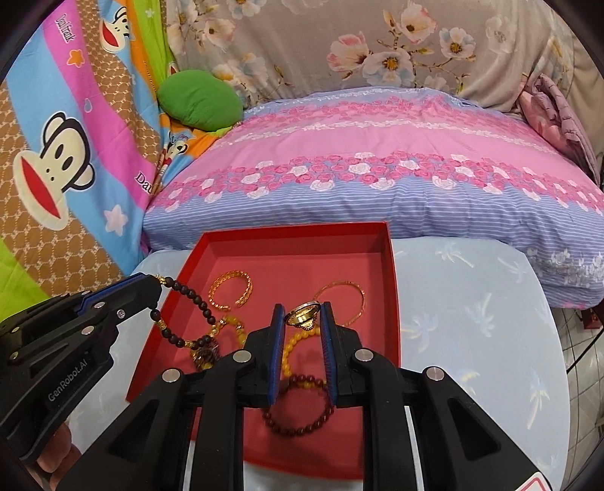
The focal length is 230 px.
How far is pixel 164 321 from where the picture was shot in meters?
0.225

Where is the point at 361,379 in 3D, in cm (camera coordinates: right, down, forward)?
(2.0, 4.3, 7.0)

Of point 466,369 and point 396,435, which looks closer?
point 396,435

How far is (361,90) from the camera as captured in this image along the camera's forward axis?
774 mm

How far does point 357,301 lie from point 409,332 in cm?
6.4

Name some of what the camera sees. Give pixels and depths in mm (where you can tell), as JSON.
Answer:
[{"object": "gold ring", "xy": [302, 314]}, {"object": "yellow bead bracelet", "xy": [293, 349]}, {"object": "pale blue cushion", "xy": [472, 321], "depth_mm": 187}, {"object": "red tray", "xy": [393, 302]}, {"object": "thin gold bangle", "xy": [345, 293]}, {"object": "gold open bangle", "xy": [231, 289]}]

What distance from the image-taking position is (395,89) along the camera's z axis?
2.381ft

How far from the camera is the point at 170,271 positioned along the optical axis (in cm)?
34.1

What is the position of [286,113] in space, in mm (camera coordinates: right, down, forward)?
(-60, -506, 731)

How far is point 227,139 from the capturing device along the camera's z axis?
0.657 meters

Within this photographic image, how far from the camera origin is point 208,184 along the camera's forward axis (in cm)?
43.8

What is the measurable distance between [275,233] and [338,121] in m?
0.479

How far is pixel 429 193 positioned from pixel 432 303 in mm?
162

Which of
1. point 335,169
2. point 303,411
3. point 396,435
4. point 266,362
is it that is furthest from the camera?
point 335,169

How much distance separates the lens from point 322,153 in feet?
1.425

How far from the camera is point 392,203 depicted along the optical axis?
0.297 metres

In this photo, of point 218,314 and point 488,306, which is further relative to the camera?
point 218,314

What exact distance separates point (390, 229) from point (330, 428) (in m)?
0.257
